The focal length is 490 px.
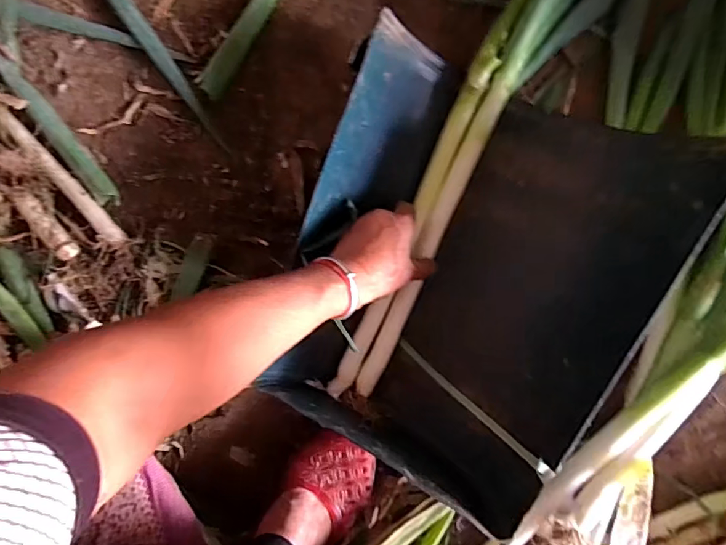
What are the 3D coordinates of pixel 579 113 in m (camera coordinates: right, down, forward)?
(0.222, -0.165, 0.520)

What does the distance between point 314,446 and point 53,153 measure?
436 mm

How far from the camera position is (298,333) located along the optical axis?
354 mm

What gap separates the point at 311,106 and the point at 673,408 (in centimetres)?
47.2

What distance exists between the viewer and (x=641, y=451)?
484 mm

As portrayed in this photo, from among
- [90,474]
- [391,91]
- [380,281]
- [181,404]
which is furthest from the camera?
[391,91]

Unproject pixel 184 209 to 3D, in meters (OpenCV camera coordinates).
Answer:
(-0.202, -0.072, 0.540)

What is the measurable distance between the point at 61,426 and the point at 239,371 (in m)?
0.13

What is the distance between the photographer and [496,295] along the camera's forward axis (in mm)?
497

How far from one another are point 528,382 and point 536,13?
13.64 inches

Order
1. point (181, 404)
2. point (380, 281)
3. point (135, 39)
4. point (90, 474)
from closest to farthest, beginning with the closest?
point (90, 474), point (181, 404), point (380, 281), point (135, 39)

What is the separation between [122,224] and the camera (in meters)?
0.54

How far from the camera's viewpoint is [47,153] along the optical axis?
52.9cm

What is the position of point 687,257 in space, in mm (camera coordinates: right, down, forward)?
(234, -11, 369)

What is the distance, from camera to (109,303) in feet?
1.79

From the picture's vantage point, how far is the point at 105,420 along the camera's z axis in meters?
0.22

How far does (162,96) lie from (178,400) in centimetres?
39.1

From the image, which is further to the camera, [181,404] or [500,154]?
[500,154]

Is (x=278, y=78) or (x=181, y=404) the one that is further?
(x=278, y=78)

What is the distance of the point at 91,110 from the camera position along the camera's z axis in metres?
0.54

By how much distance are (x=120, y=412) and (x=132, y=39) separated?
17.82 inches

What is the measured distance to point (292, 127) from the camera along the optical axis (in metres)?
0.54

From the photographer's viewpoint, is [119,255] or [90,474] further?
[119,255]
